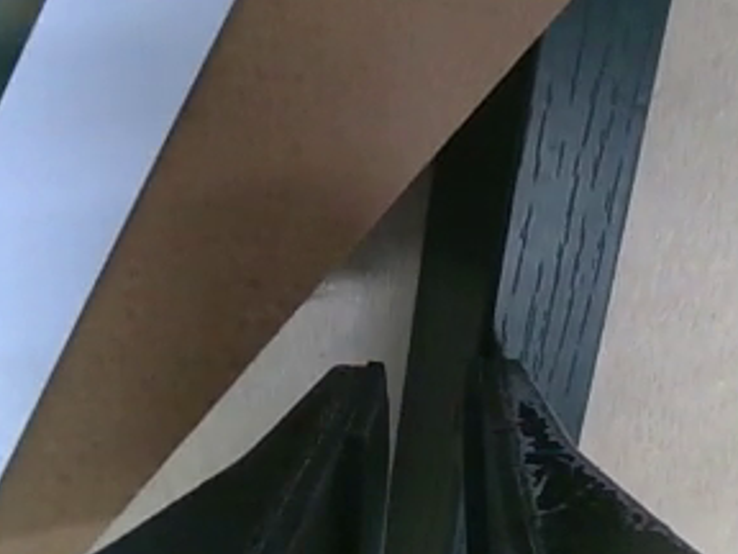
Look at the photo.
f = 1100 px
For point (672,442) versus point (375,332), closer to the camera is point (375,332).
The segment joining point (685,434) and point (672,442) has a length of 3 millimetres.
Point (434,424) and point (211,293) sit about 48 millimetres from each other.
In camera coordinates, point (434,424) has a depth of 164 millimetres.
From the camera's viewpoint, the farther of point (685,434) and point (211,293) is point (685,434).
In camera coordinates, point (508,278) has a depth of 144 millimetres.
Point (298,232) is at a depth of 129 millimetres.
